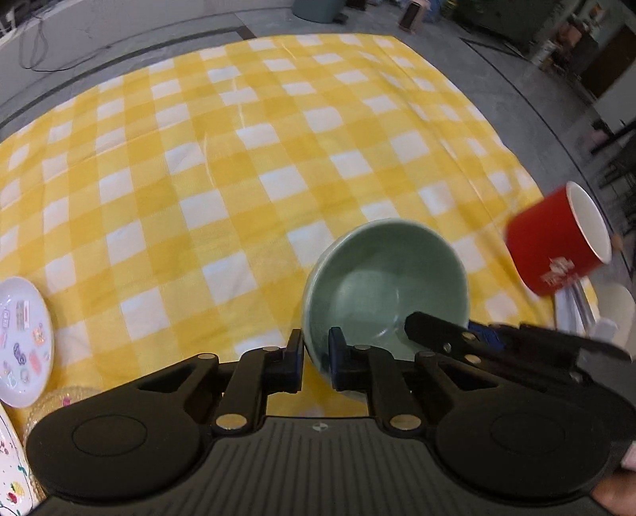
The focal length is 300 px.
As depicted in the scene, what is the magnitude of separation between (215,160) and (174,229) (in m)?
0.068

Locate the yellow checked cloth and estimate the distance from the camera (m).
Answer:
(223,191), 0.213 m

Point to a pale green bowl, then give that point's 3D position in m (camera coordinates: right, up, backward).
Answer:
[382, 286], at (0.038, -0.013, -0.178)

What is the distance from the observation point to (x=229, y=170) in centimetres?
22.0

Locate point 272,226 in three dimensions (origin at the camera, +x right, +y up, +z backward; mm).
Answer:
(-34, 28, -212)

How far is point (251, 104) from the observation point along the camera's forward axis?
0.821 ft

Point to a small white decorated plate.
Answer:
(24, 341)

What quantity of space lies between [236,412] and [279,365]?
0.038 m

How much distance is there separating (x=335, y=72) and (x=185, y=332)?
0.311 meters

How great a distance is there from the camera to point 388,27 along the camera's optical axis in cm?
123.6

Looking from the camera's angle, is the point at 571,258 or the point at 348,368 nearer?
the point at 348,368

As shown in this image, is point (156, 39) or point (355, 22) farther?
point (355, 22)

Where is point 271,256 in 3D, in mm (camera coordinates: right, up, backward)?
(-33, 6, -204)

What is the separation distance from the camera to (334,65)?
30.0 centimetres

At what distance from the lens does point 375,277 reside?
17.5 centimetres

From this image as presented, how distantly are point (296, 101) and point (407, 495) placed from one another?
12.03 inches

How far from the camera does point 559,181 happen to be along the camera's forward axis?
113.0cm

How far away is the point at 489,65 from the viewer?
1.428 metres

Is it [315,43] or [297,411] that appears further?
[315,43]

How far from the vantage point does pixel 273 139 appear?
240mm
